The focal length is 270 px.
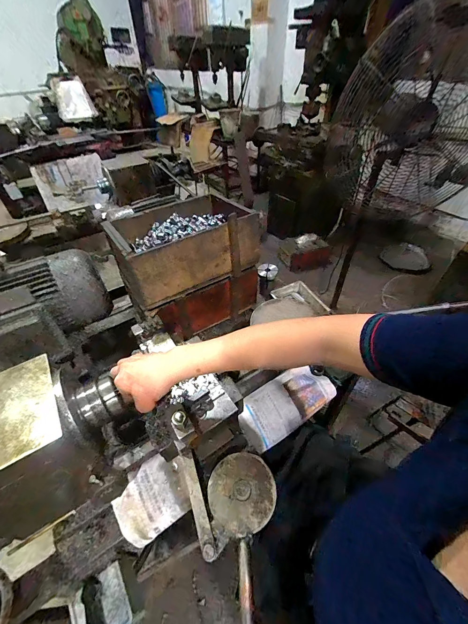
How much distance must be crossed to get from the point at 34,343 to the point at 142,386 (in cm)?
33.9

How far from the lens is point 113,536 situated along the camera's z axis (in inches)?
19.71

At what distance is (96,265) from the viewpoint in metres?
1.130

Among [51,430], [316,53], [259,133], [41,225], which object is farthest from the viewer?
[259,133]

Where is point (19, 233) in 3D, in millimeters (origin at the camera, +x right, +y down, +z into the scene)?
(-900, -328, 1117)

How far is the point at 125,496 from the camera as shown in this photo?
1.672 ft

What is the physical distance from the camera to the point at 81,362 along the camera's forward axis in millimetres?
678

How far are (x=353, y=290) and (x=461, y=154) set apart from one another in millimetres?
1021

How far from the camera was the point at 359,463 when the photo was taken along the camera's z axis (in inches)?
21.79

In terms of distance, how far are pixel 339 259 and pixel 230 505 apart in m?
2.198

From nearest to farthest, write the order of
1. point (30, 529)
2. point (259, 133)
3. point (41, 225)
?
point (30, 529) → point (41, 225) → point (259, 133)

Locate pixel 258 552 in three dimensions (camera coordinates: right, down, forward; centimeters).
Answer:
(4.5, 44.4, 49.0)

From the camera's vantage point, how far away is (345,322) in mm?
329

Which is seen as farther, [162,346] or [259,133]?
[259,133]

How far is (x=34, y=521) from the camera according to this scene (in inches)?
16.41

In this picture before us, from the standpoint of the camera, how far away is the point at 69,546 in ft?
1.596

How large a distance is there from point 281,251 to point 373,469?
6.730ft

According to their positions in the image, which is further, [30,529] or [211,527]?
[30,529]

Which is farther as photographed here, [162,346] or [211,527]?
[162,346]

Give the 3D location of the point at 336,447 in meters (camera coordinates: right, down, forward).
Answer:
(0.229, 0.303, 0.595)

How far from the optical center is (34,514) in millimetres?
404

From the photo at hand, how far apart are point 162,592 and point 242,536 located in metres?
0.927

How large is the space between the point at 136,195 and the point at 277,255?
147.6cm
